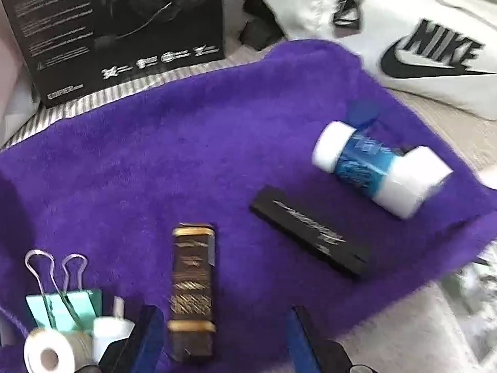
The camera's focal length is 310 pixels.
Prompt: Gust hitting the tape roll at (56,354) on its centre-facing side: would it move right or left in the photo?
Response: left

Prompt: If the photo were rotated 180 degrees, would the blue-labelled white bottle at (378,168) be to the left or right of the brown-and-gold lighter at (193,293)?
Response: left

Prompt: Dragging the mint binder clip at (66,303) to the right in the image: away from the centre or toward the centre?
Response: toward the centre

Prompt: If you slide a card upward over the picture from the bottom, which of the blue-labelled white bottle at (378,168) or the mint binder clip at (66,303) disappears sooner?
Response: the mint binder clip

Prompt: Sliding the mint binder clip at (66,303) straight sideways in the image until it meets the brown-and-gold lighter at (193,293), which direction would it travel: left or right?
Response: right

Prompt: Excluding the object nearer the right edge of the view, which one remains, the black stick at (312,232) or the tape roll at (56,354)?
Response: the tape roll

